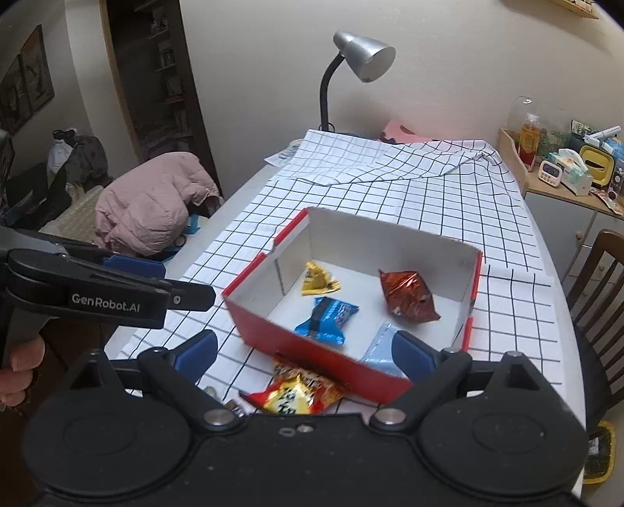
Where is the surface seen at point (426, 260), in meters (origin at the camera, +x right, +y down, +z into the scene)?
(0.179, -0.008, 0.409)

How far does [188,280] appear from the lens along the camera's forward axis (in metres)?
0.528

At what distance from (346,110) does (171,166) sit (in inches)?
29.07

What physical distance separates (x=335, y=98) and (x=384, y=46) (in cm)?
40.8

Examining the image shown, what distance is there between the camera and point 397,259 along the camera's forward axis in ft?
1.435

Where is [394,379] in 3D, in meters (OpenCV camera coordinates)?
(0.081, 0.105, 0.247)

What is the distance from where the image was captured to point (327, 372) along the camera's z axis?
0.322 m

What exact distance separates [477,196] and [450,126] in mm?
423

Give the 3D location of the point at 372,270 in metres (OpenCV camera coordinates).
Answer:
(0.110, 0.008, 0.476)

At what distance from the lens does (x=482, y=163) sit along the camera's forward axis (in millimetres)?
707

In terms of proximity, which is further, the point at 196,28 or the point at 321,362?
the point at 196,28

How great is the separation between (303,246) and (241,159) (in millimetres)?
983

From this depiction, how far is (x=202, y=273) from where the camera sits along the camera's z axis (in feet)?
1.767

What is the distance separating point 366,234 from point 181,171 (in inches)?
37.36

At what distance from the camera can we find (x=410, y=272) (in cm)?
40.2

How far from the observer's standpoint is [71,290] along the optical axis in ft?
0.307

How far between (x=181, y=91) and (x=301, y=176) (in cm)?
274.0

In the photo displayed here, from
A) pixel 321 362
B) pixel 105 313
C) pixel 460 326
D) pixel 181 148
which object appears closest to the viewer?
pixel 105 313

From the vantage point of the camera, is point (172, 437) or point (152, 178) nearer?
point (172, 437)

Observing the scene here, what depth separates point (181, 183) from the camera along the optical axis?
108.0cm

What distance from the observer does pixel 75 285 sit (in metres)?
0.095

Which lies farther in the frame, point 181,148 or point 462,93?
point 181,148

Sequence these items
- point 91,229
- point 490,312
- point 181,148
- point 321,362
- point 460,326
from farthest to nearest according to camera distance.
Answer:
point 181,148, point 91,229, point 490,312, point 460,326, point 321,362
